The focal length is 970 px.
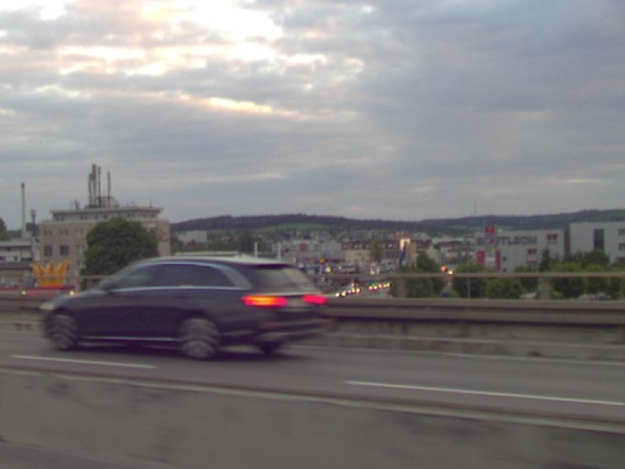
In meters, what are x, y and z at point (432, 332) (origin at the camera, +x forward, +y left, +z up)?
(15.96, -1.86, -1.53)

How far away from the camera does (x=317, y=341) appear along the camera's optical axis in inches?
498

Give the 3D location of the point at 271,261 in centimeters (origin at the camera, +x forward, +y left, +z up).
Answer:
(1345, 58, -37)

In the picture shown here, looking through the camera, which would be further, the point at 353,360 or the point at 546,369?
the point at 353,360

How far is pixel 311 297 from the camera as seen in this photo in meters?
12.7

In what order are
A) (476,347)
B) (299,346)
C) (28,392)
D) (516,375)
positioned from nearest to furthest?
(28,392)
(516,375)
(299,346)
(476,347)

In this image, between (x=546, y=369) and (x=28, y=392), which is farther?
(x=546, y=369)

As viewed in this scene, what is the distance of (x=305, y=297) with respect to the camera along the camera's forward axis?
1272cm

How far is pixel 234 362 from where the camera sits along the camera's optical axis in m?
13.7

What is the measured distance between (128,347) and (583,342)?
21.5 feet

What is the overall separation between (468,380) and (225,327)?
3629mm

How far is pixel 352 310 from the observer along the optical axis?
12.6 m

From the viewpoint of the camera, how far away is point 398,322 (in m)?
13.5

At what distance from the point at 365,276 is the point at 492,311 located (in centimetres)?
287

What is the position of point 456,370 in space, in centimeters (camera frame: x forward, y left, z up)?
(1240, -175, -164)

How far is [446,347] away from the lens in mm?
15164

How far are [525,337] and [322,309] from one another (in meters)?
3.98

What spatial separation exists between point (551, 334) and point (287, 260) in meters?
4.34

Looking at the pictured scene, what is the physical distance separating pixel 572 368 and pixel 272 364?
376 centimetres

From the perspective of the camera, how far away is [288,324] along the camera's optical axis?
12.8 meters

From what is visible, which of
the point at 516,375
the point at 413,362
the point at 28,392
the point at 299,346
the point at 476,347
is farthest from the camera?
the point at 476,347

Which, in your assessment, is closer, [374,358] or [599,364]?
[599,364]

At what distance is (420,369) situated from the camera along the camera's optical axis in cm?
1257
